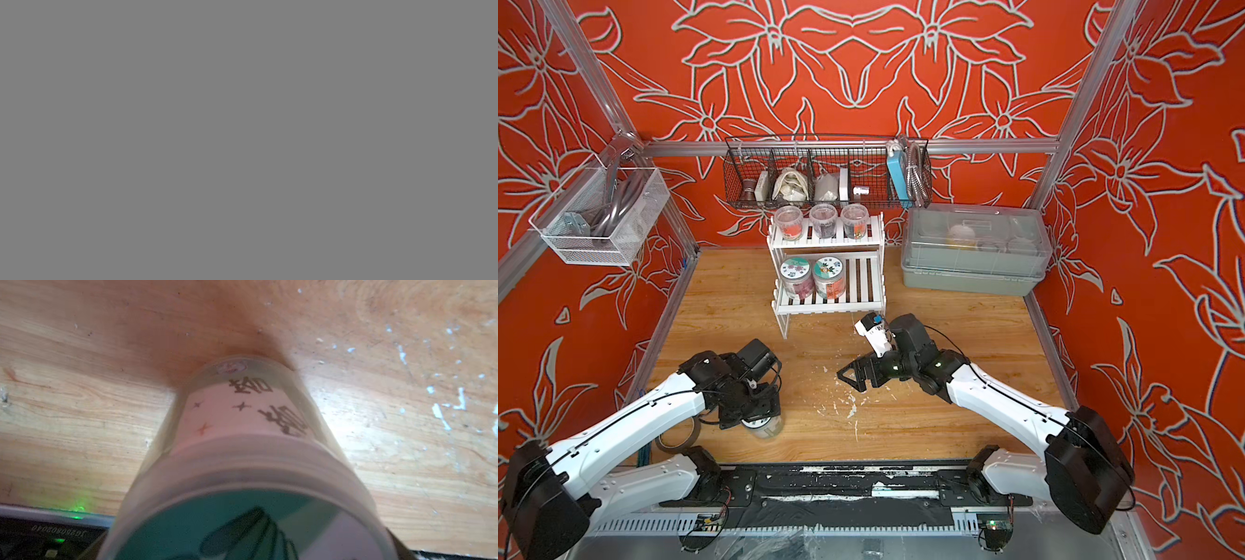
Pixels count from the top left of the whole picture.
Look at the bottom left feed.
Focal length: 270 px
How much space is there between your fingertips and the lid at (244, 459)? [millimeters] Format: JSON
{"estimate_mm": 53}

